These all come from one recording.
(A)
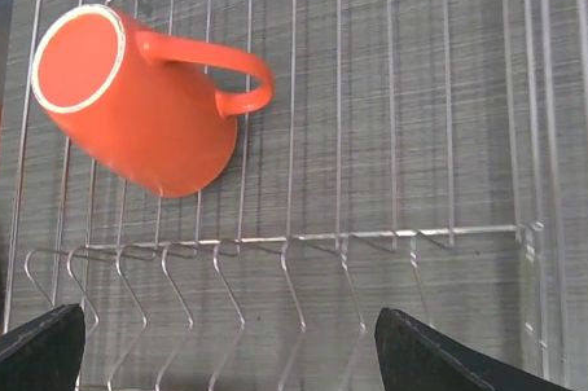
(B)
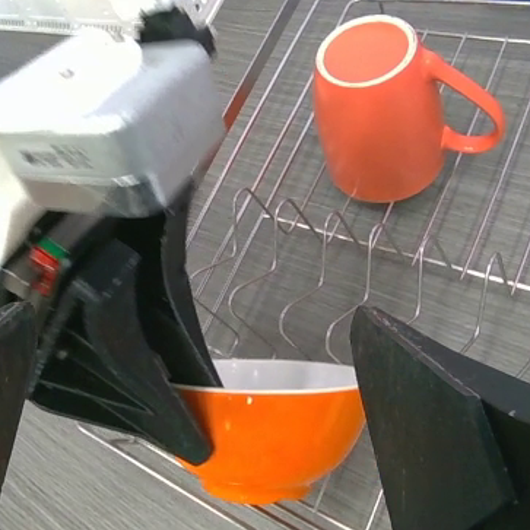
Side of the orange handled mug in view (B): right.
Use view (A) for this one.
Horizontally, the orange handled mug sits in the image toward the left.
